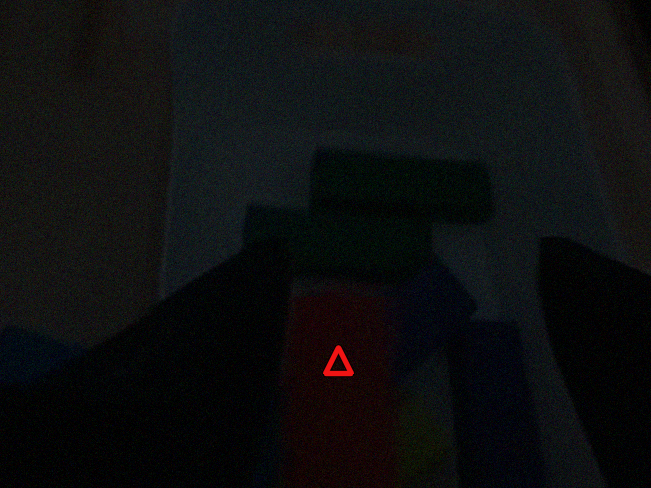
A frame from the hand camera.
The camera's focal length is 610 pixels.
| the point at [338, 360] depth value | 19.0 cm |
